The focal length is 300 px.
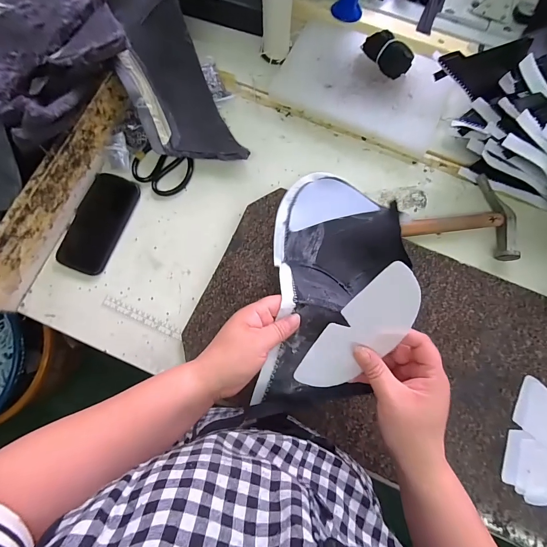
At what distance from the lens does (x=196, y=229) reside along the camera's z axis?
0.518 m

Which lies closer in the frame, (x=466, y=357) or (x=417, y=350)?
(x=417, y=350)

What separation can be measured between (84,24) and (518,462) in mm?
946

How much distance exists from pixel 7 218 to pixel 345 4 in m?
0.678

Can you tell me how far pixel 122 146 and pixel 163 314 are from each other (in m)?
0.301

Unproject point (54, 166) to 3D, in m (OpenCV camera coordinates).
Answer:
(-0.329, -0.160, 0.456)

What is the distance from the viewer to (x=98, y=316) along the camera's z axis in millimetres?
489

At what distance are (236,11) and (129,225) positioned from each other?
465 mm

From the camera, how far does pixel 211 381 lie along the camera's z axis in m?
0.281

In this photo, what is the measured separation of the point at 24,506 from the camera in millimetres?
229

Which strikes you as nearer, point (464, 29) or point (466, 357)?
point (466, 357)

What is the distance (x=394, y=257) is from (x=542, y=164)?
0.232 m

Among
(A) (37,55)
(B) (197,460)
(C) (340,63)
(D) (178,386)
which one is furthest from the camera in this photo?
(C) (340,63)

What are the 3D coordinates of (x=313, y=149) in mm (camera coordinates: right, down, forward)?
(71, -221, 546)

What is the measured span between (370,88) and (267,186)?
0.257m

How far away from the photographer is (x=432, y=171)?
21.10 inches

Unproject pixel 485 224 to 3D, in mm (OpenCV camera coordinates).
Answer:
(345, -80, 496)

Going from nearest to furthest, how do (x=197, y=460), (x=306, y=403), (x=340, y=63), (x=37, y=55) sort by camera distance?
(x=197, y=460) < (x=306, y=403) < (x=37, y=55) < (x=340, y=63)

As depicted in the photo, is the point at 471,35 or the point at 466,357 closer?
the point at 466,357

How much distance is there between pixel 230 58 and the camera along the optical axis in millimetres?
589

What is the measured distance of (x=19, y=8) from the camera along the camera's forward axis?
0.499m

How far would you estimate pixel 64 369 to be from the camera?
1124 mm

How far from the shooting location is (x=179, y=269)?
50.4cm
